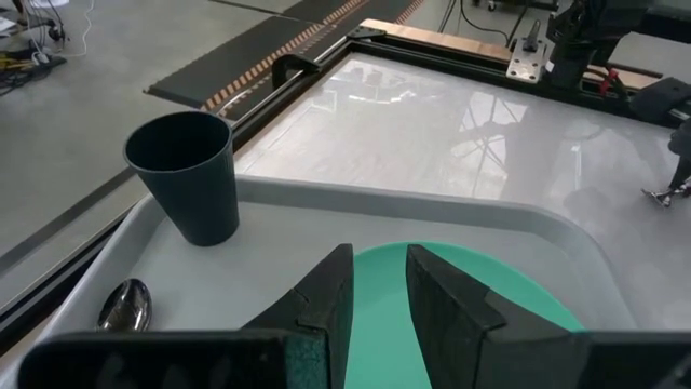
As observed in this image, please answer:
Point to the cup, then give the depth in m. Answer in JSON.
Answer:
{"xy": [187, 177], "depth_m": 0.274}

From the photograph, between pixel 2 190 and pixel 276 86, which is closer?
pixel 276 86

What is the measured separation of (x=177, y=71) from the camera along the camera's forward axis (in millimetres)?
2378

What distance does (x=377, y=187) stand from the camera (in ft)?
1.383

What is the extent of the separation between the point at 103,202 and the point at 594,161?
176.7cm

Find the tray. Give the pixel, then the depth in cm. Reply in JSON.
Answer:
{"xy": [324, 211], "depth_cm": 38.9}

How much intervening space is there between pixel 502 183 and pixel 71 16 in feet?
13.246

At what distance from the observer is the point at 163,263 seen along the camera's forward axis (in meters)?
0.331

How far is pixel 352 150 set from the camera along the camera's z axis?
1.541 feet

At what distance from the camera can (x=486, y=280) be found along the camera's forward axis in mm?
315

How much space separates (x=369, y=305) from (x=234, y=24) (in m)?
3.288

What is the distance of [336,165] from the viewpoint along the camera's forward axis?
1.465ft

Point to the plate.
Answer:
(505,287)

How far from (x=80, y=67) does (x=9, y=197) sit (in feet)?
4.357

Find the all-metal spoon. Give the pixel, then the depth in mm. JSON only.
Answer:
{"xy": [125, 308], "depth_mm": 291}

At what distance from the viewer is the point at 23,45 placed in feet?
7.939

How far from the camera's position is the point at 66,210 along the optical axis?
148.4 cm

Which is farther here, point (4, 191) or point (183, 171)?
point (4, 191)

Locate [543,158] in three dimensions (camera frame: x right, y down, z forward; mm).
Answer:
(265, -54, 472)

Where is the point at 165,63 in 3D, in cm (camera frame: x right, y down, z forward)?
(-131.0, -96.6, 248.5)

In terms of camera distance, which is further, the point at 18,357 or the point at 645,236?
the point at 645,236
